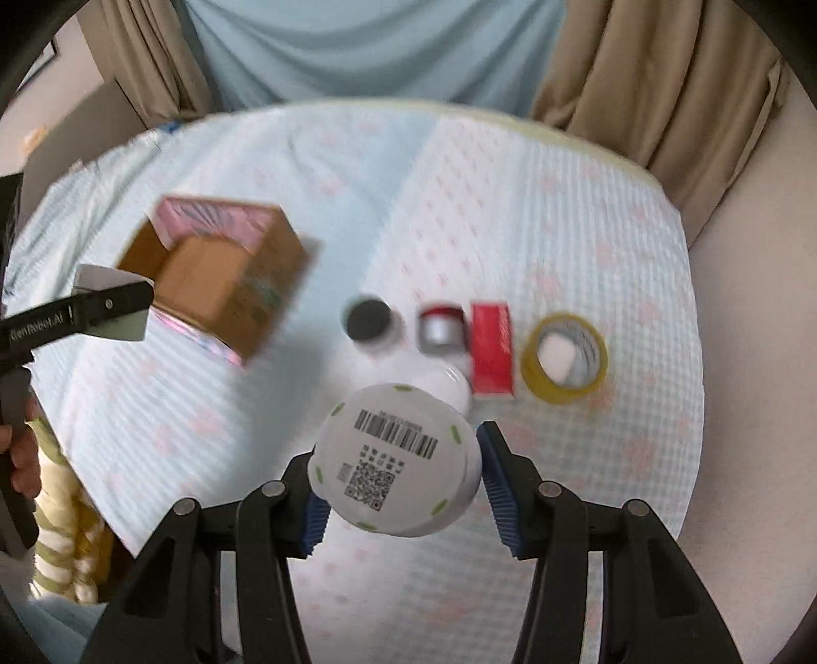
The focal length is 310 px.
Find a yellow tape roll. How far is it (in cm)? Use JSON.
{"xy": [565, 358], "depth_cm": 31.1}
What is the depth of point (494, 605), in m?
0.236
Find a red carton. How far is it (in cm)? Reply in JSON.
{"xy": [491, 353], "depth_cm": 30.0}
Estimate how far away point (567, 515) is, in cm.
6.2
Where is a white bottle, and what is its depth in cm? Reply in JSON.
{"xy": [399, 460], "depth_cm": 7.5}
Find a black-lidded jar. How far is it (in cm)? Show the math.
Position in the image: (369, 323)
Edge pixels: (351, 304), (392, 344)
Size in the image = sqrt((392 - 351)**2 + (344 - 304)**2) = 57 px
Physical size ~ 6.2 cm
Depth = focal length * physical size / size in the image = 310 * 6.2 / 57 = 33.7 cm
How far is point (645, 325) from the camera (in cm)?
33.3
